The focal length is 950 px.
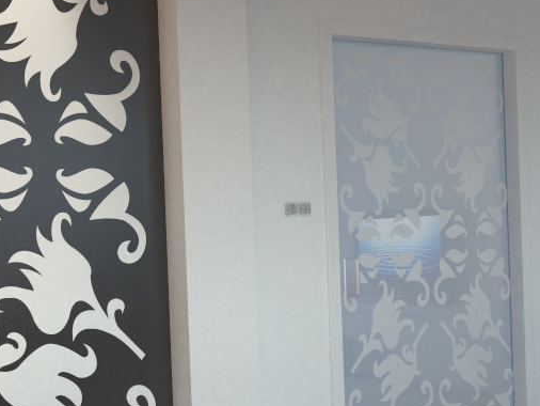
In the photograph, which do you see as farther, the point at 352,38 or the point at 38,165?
the point at 352,38

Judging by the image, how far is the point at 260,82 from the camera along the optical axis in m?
5.15

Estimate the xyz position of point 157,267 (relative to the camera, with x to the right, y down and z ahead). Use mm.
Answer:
(-569, 326, 4748)

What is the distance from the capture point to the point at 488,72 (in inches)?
245

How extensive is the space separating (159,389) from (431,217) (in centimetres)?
212

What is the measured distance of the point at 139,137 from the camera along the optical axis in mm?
4732

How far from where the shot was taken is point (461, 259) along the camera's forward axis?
6.02 meters

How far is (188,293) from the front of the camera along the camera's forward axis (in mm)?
4614

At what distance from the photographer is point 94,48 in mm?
4627

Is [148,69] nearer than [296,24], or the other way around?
[148,69]

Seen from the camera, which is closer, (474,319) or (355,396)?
(355,396)

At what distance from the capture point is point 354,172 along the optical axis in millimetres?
5589

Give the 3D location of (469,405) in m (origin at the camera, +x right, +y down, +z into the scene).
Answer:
(1.24, 1.27, 6.00)

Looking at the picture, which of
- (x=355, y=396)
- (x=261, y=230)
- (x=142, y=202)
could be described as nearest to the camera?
(x=142, y=202)

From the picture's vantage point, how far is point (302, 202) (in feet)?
17.2

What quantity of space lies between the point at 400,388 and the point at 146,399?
1.74 meters

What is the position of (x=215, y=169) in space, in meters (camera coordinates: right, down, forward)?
(-0.28, -0.17, 4.74)

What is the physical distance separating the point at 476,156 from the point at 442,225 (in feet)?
1.73

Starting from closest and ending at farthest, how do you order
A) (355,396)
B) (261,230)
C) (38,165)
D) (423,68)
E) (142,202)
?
(38,165), (142,202), (261,230), (355,396), (423,68)

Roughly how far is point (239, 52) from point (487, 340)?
256cm

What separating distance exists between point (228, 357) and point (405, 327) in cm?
144

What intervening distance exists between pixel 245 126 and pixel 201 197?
45cm

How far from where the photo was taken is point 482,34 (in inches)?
238
